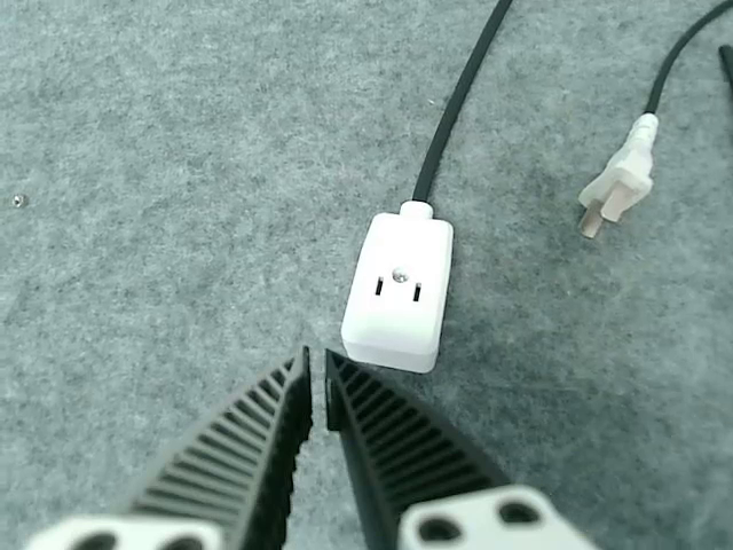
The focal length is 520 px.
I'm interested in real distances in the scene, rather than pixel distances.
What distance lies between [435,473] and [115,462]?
13.3cm

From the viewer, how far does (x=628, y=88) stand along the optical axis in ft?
0.657

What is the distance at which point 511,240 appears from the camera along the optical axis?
0.603 feet

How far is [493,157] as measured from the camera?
196 mm

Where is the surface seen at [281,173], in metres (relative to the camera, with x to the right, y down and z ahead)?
(-0.033, -0.041, 0.205)

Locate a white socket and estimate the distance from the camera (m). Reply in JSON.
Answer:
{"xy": [399, 287], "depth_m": 0.159}

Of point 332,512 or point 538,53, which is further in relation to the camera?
point 538,53

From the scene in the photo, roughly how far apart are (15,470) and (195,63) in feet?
0.572

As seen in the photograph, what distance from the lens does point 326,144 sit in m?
0.207

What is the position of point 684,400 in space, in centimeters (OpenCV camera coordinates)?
(9.8, 3.8, 16.0)

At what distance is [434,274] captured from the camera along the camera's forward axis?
0.160 metres

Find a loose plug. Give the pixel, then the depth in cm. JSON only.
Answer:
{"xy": [617, 189], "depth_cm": 16.9}

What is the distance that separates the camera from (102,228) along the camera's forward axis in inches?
8.08

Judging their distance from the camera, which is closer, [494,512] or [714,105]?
[494,512]

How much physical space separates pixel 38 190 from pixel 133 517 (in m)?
0.187

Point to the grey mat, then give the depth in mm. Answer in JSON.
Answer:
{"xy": [148, 172], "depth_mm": 212}

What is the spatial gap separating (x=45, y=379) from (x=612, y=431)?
19.3 centimetres

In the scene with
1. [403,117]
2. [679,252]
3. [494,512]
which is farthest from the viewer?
[403,117]

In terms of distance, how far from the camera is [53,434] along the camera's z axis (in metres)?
0.179

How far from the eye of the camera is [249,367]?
0.179 m
